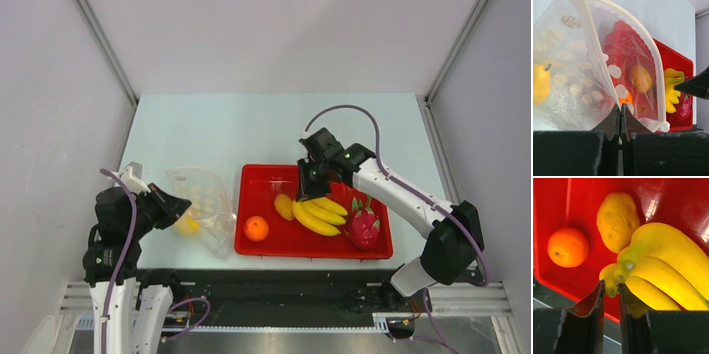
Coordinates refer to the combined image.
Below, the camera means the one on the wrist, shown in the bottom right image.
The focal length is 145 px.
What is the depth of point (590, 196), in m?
0.260
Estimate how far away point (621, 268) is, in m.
0.139
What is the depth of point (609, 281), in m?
0.138
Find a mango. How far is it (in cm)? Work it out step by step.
Position in the image: (616, 219)
Edge pixels: (604, 243), (630, 196)
Apparent size = sqrt((630 - 604)**2 + (243 - 196)**2) = 54 px
Physical size ~ 8.0 cm
Depth = focal length * physical size / apparent size = 145 * 8.0 / 54 = 21.5 cm
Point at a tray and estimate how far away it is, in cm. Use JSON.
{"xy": [549, 207], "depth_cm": 25.2}
